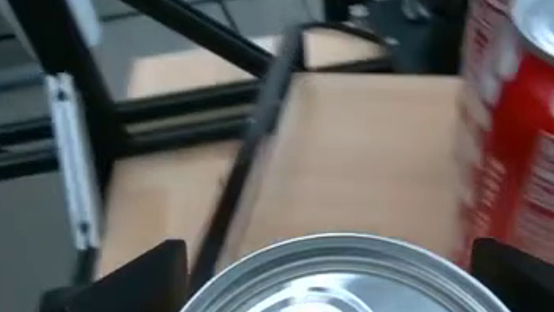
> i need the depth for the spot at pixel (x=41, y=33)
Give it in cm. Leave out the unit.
41.6
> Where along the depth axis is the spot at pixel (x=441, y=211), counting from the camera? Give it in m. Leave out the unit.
0.237
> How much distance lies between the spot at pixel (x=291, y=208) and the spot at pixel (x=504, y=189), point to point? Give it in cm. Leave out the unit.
12.1
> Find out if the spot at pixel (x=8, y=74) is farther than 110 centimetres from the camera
Yep.
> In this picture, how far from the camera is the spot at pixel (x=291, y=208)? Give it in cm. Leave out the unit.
25.1
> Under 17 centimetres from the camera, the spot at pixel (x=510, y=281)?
Yep.
